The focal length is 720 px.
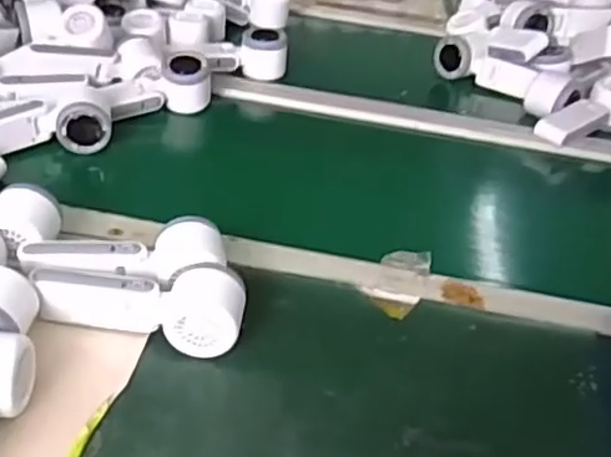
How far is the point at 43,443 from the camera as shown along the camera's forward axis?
0.466 m

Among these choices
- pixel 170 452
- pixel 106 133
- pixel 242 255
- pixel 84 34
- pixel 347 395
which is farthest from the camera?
pixel 84 34

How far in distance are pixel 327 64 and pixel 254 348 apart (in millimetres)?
939

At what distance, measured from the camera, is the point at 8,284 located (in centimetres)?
52.3

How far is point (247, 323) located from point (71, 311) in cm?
14.2

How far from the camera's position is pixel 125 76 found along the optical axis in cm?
88.8

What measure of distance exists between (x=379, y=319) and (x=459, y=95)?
21.84 inches

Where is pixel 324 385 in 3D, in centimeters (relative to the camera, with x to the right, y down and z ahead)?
(1.4, 12.0, 53.7)

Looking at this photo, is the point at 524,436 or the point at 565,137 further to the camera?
the point at 565,137

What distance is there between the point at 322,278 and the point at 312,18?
0.831m

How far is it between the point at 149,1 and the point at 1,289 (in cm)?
64.1

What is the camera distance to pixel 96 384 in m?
0.516

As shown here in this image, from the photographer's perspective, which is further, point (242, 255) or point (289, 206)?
point (289, 206)

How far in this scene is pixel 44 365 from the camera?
0.518 m

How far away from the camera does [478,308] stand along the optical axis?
0.646 m

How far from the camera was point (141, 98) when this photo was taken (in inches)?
33.49

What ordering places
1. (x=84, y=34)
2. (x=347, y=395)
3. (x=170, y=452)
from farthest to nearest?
(x=84, y=34), (x=347, y=395), (x=170, y=452)

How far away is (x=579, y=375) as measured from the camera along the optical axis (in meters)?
0.596

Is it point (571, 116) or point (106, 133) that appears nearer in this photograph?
point (106, 133)

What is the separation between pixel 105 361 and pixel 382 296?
249 millimetres

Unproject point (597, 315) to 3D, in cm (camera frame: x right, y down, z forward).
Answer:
(26.6, 8.2, 67.3)

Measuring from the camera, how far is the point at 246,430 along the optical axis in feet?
1.636

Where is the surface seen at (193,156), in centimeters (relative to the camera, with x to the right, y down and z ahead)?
(-15.3, -9.7, 98.4)
